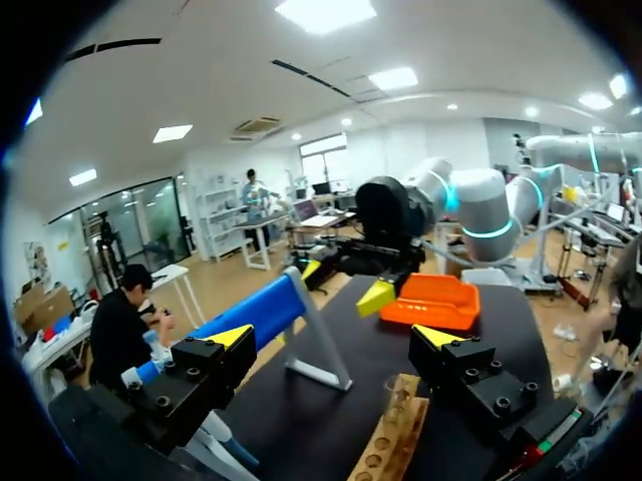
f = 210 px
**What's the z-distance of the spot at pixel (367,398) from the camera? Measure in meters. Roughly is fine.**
0.35 meters.

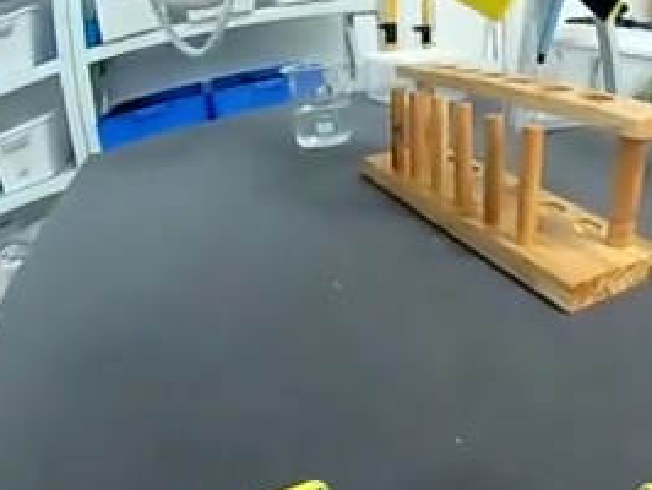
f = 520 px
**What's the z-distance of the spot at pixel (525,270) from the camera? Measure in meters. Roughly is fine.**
0.23 meters.

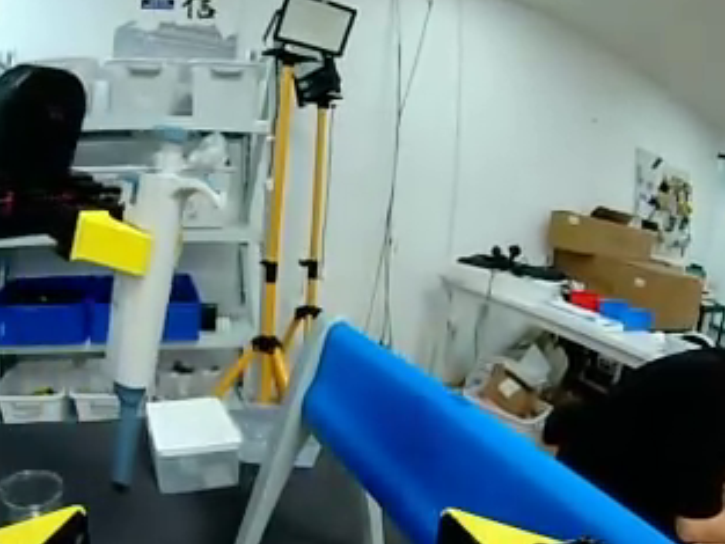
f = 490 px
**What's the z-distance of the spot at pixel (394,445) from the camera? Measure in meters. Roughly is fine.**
0.23 meters.

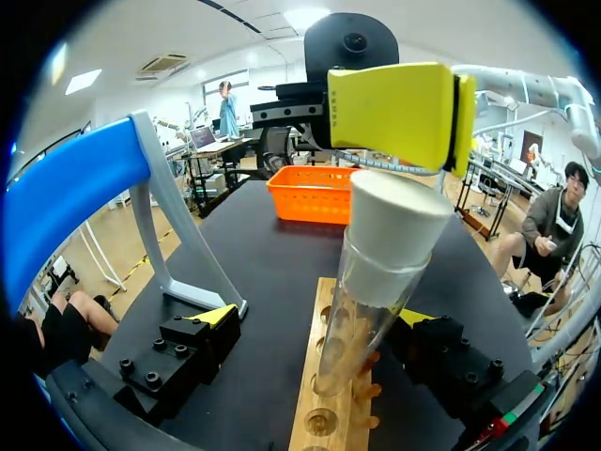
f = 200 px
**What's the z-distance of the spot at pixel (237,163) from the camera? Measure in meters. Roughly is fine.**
2.31 meters.

